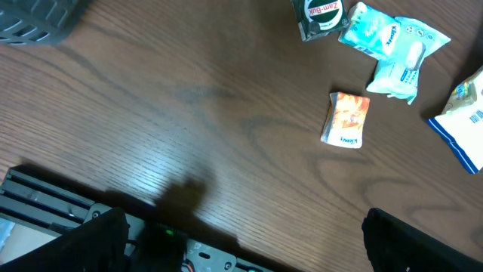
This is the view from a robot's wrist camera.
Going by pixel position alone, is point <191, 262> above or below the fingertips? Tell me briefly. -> In the picture, point <191, 262> is below the fingertips.
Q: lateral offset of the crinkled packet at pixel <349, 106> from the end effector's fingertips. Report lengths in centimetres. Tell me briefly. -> About 14.5cm to the right, I think.
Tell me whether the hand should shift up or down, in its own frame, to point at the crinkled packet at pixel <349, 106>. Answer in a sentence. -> Move down.
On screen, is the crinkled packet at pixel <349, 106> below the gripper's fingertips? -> No.
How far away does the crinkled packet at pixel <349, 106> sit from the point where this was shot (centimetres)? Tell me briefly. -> Looks like 33.4cm.
